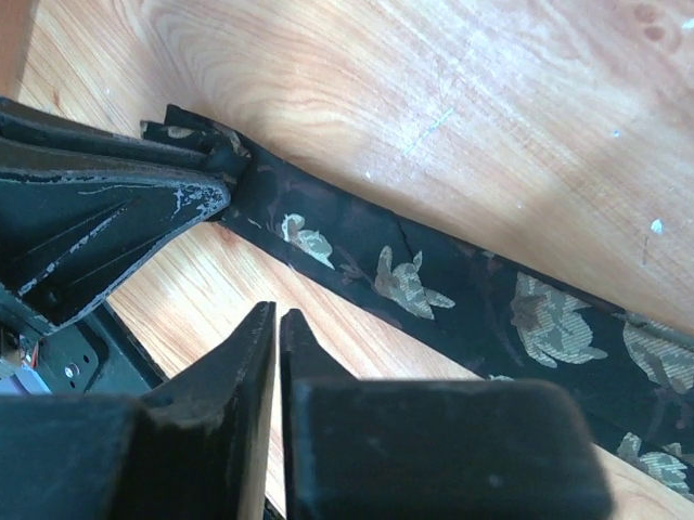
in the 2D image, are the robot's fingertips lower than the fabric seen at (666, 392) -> no
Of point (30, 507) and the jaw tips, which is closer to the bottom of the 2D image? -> point (30, 507)
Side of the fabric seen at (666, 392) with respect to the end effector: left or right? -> right
